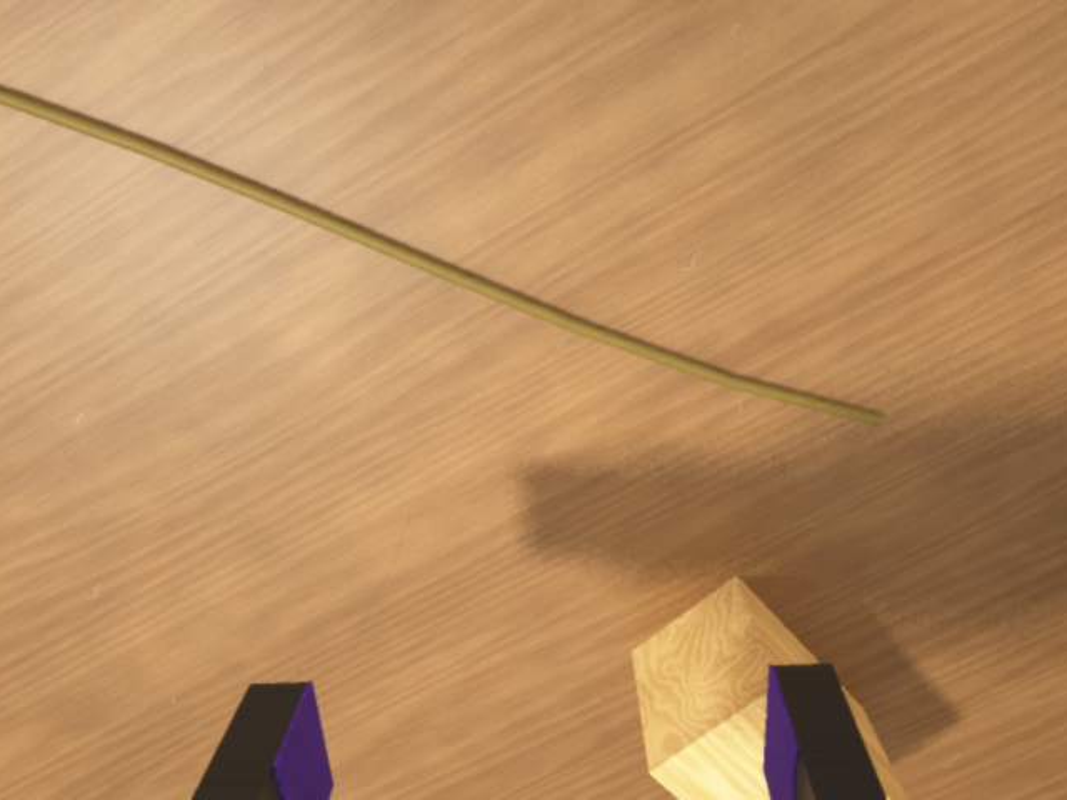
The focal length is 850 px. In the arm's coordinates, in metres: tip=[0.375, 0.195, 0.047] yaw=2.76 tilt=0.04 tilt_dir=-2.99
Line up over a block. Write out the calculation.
Block: pixel (722, 699)
Spot straight below the gripper: (544, 498)
Gap right in the picture ≈ 0.039 m
Gap up in the picture ≈ -0.035 m
Picture right, in the arm's axes = (cos(yaw), sin(yaw)) = (cos(2.76), sin(2.76)) = (-0.928, 0.372)
Picture up, in the arm's axes = (-sin(yaw), cos(yaw)) = (-0.372, -0.928)
Move = gap right × picture right + gap up × picture up = 0.039 × (-0.928, 0.372) + (-0.035) × (-0.372, -0.928) = (-0.023, 0.047) m
Goal = tip + move = (0.375, 0.195) + (-0.023, 0.047) = (0.352, 0.242) m
Length of the move = √((-0.023)² + 0.047²) = 0.052 m
Lined up to begin with (within 0.02 m)? 0.052 ≥ 0.02, so no
